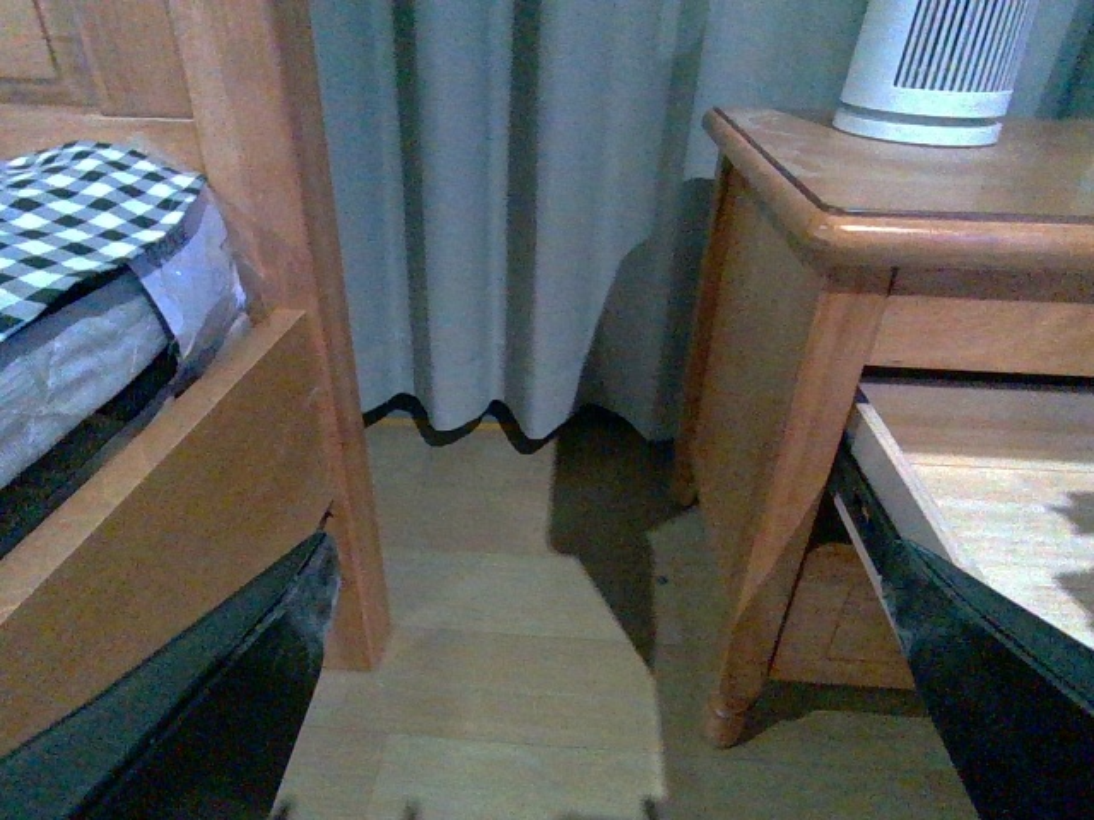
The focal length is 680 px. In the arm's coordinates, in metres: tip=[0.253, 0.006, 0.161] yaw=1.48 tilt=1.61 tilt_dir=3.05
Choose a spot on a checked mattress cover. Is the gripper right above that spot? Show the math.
Checked mattress cover: pixel (86, 212)
Spot straight below the gripper: below the picture
Gap right in the picture ≈ -0.249 m
Gap up in the picture ≈ 0.283 m
Picture right, in the arm's axes = (cos(yaw), sin(yaw)) = (cos(1.48), sin(1.48)) = (0.091, 0.996)
Picture up, in the arm's axes = (-sin(yaw), cos(yaw)) = (-0.996, 0.091)
Move = gap right * picture right + gap up * picture up = -0.249 * (0.091, 0.996) + 0.283 * (-0.996, 0.091) = (-0.305, -0.222) m
Target = tip + move = (0.253, 0.006) + (-0.305, -0.222) = (-0.052, -0.216) m
Length of the move = sqrt((-0.305)^2 + (-0.222)^2) = 0.377 m
Lined up (within 0.02 m)? 0.377 >= 0.02, so no
